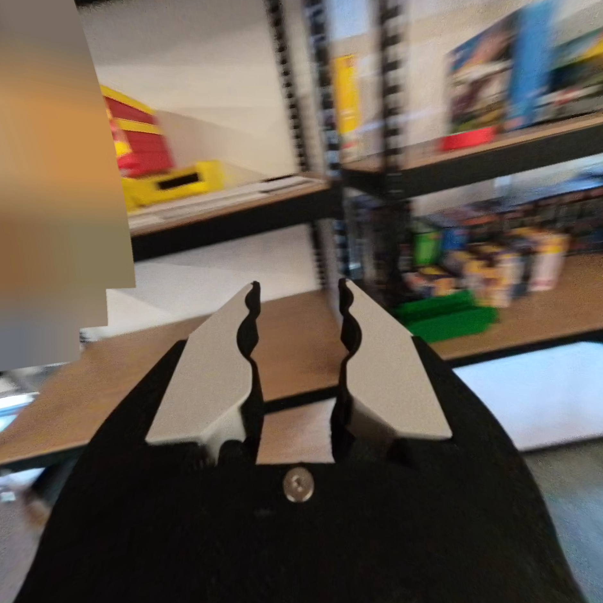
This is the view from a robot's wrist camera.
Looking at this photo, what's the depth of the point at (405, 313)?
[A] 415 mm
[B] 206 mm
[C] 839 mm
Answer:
C
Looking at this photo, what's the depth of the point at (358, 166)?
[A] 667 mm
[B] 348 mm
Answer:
A
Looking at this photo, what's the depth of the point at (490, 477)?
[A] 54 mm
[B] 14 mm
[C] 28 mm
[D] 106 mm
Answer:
A
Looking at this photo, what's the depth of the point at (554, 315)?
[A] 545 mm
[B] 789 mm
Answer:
B
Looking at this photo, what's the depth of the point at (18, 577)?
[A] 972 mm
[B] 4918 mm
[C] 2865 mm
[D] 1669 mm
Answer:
A
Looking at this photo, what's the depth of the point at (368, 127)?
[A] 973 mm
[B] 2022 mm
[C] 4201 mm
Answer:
A
